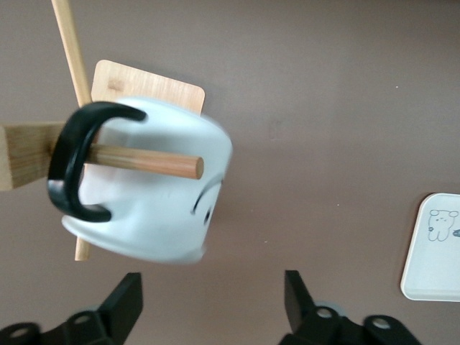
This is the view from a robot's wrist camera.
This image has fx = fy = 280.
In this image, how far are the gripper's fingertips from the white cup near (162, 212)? Distance is 0.054 meters.
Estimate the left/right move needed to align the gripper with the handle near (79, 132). 0.053 meters left.
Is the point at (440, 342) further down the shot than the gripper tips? Yes.
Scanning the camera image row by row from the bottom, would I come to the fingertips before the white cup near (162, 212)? Yes.
